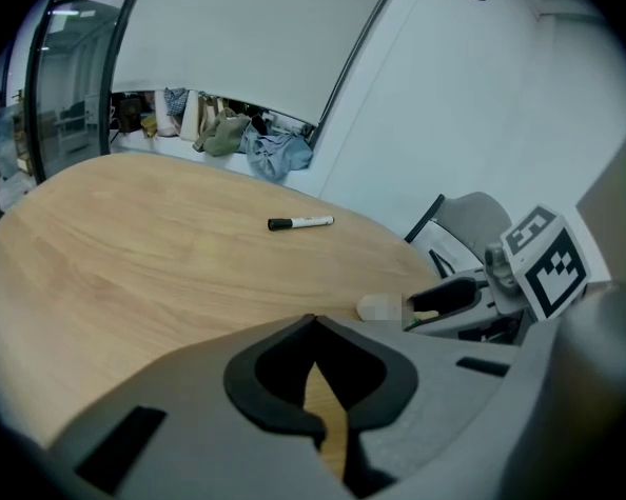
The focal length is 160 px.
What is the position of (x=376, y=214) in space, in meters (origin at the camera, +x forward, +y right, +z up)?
(0.905, 0.384, 0.214)

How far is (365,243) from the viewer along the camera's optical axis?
1.085 ft

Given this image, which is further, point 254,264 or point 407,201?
point 407,201

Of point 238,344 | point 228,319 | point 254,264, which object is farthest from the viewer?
point 254,264

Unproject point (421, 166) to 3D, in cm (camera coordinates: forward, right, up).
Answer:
(70.5, 59.2, 44.9)

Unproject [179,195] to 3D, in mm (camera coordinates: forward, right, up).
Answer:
(216, -227, 89)

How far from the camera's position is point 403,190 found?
0.80 metres

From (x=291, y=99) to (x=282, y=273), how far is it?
913mm

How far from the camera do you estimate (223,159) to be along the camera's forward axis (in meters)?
0.64

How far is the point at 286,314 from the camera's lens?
0.16 meters

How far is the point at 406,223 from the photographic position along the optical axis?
0.95 m

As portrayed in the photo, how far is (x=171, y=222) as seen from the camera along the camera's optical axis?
17.5 centimetres

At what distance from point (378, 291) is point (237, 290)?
202 mm

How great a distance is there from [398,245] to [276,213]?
0.33 metres

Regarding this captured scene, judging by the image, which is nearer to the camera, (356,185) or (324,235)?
(324,235)

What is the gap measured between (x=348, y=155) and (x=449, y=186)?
0.70 m

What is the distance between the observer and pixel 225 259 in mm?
176

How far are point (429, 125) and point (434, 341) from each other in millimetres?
978

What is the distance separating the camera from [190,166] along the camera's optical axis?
29.0cm

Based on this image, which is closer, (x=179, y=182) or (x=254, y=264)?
(x=254, y=264)

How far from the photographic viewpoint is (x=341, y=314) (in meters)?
0.19

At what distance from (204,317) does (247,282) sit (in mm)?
57

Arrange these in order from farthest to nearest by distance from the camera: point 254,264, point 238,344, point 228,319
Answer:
point 254,264 > point 228,319 > point 238,344
